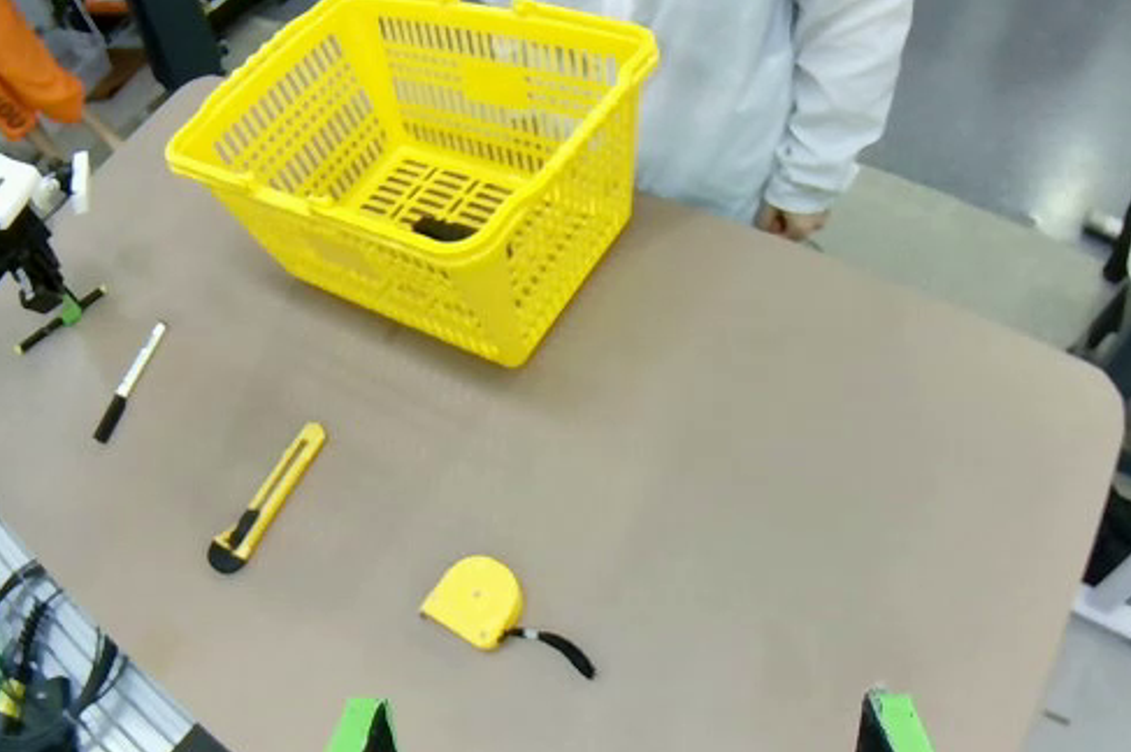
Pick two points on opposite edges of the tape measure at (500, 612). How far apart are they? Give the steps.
Actual size ≈ 12.1 cm
Edge pixels: (442, 576), (590, 668)
Apparent size = √((590 − 442)² + (668 − 576)²) = 174 px
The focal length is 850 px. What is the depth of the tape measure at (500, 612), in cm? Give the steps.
Distance from the camera = focal length × actual size ÷ apparent size = 850 × 12.1 ÷ 174 = 59.1 cm
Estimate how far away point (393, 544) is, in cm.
61.9
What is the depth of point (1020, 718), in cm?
50.5
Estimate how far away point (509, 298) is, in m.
0.587
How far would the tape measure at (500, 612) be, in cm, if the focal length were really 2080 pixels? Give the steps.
Distance from the camera = focal length × actual size ÷ apparent size = 2080 × 12.1 ÷ 174 = 144.6 cm
